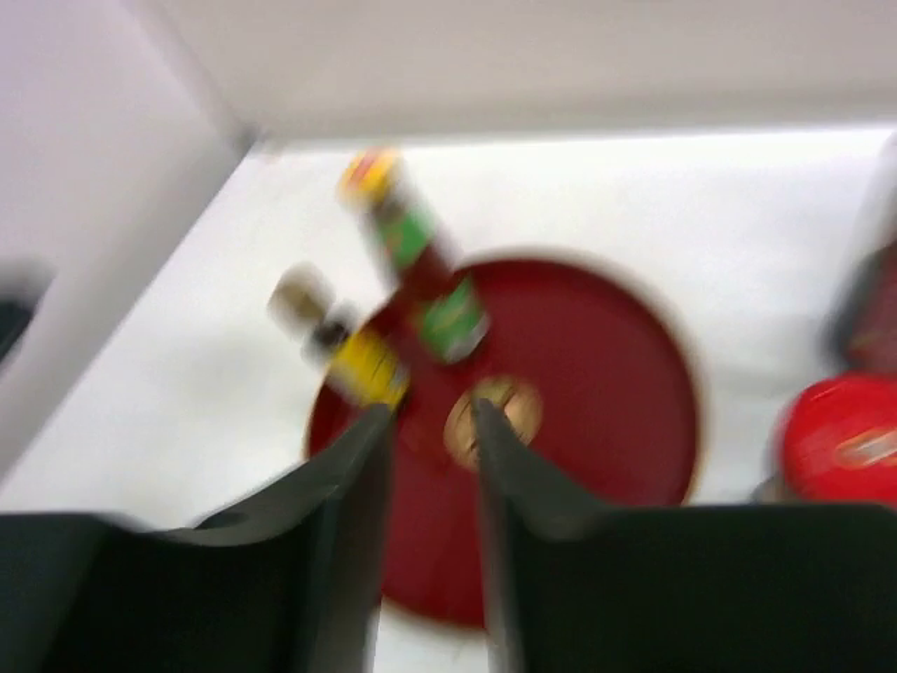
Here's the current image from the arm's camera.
**Which side of the fingers is the red-capped jar on, and how far over? Give it in m.**
0.155 to the right

**Could you estimate how far the yellow-labelled bottle near (366,372) is from the fingertips of the gripper? Give it in m.**
0.260

**Forward gap along the tool axis between gripper tips and the red-capped jar? Give it in m.**
0.022

